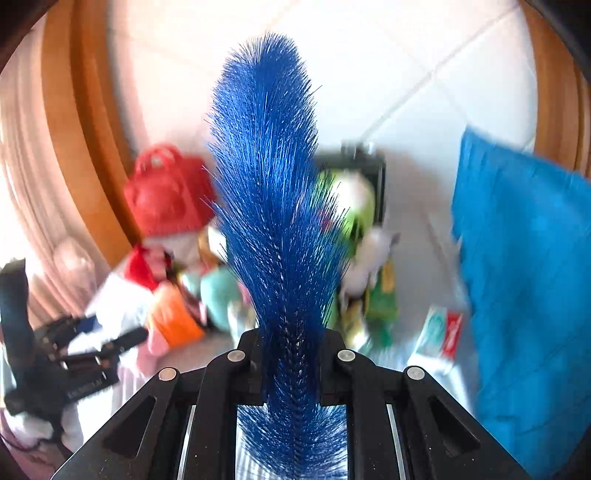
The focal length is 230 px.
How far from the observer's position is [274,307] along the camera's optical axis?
0.305 ft

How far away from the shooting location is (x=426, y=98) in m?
0.43

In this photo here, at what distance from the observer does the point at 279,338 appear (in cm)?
9.1

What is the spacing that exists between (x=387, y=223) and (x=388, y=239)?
0.791 ft

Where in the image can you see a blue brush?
(270, 192)

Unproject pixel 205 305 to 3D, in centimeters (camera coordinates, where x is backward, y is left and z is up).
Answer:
(-35.1, 14.1, -8.9)

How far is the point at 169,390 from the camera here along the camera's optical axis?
0.05 m

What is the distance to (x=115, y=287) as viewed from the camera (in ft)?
1.71

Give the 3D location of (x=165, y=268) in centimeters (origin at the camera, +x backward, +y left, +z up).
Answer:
(-42.8, 26.4, -3.6)

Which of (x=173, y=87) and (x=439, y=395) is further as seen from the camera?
(x=173, y=87)

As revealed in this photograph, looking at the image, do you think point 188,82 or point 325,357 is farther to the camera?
point 188,82

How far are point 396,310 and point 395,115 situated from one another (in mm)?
508

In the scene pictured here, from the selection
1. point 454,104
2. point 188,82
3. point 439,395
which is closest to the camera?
point 439,395

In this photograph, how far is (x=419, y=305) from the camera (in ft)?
1.20

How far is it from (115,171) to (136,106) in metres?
0.25

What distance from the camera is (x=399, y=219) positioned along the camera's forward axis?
0.58 metres

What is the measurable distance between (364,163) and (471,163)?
0.841ft

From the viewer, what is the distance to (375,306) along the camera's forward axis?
32.8cm
